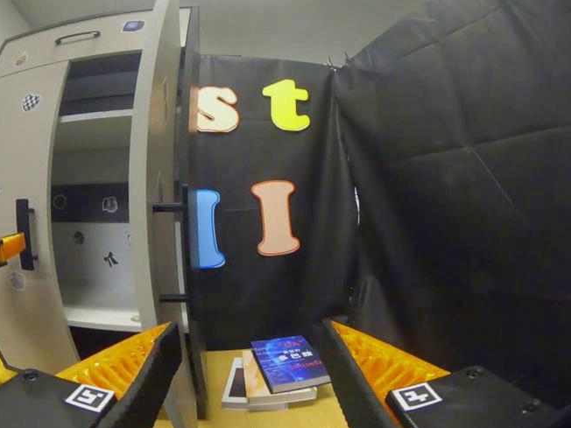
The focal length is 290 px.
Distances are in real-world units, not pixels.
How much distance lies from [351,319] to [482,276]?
0.641m

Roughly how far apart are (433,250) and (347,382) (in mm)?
721

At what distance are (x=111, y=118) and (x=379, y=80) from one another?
79.8cm

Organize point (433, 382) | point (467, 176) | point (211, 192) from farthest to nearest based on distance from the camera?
1. point (211, 192)
2. point (467, 176)
3. point (433, 382)

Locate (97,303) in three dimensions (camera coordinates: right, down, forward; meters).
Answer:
(-0.446, 0.252, 0.536)

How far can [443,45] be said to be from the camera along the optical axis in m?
0.517

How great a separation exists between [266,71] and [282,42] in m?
0.211

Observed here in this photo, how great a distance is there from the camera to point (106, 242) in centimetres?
68.5

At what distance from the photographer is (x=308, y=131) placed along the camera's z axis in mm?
1063

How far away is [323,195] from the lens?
105.6cm

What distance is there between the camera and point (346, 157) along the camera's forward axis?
106.2 cm

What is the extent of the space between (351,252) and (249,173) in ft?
1.713

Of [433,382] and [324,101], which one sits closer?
[433,382]

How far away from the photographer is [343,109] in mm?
1033

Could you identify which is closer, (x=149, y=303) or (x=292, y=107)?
(x=149, y=303)

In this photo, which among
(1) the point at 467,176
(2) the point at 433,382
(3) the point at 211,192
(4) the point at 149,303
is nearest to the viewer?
(2) the point at 433,382

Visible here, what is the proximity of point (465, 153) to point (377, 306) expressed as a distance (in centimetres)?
69.2

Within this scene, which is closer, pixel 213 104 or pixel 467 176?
pixel 467 176

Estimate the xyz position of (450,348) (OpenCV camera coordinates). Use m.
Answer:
(0.484, 0.430, 0.610)

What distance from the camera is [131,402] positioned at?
0.064 meters

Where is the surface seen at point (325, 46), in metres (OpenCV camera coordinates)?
(0.210, -0.864, 1.069)

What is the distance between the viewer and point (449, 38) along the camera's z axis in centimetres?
49.2

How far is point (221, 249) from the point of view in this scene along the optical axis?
0.959 meters
